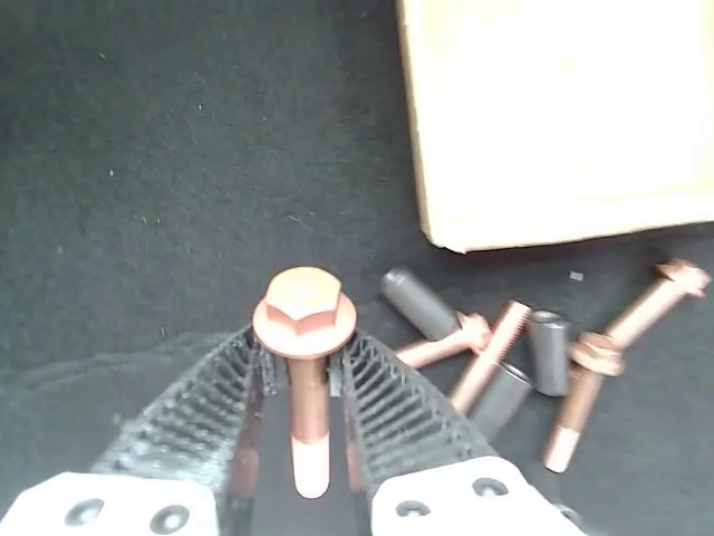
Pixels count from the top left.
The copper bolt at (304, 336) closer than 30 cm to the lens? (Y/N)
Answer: Y
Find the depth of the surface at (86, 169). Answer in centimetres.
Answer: 21.0 cm
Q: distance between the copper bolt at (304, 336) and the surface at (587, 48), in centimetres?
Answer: 15.8 cm
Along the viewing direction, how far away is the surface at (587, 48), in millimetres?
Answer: 191 mm
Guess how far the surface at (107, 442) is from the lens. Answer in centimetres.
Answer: 24.3 cm
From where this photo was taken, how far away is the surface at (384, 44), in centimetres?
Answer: 19.8 cm
